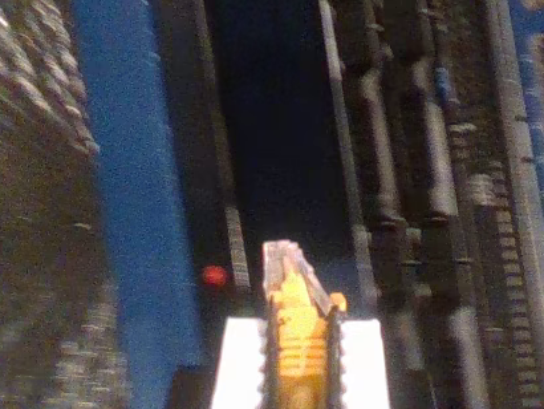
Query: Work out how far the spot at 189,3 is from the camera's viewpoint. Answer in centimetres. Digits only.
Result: 46.4
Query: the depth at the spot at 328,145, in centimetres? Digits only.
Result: 40.7
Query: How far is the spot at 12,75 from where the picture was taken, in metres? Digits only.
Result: 0.373
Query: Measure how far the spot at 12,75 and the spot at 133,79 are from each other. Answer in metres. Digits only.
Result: 0.103
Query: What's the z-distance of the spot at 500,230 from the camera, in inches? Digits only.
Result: 13.4
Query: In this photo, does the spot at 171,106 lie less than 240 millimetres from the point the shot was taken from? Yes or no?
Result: no
